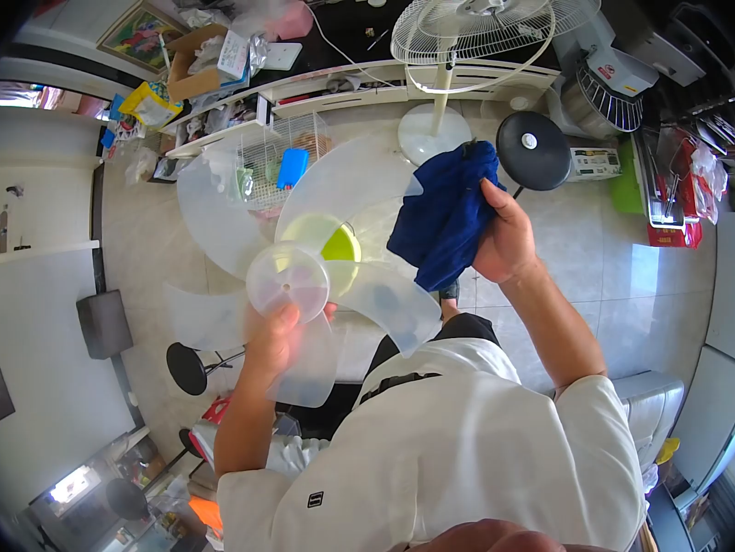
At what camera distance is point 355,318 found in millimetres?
1518

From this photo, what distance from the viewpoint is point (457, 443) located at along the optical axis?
0.220 m

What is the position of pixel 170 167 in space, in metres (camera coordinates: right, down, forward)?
(-1.060, -0.596, 1.169)

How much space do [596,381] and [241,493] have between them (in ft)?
1.604

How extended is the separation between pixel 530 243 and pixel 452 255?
92 millimetres

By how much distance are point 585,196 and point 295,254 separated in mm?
1642

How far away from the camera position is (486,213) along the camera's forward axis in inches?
11.15

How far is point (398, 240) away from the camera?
1.213ft

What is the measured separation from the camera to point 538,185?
0.812 m

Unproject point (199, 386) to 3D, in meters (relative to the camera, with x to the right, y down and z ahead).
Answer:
(-0.844, 0.543, 1.158)

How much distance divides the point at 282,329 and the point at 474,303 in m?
1.219

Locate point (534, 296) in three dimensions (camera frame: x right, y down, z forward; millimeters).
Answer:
(206, 23, 305)

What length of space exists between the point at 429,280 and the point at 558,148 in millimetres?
919

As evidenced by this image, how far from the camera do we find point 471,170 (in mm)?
272

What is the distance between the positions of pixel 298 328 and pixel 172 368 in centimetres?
133.4

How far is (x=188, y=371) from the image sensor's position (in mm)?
1150

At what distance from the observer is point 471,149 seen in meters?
0.277

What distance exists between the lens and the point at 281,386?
0.344 metres
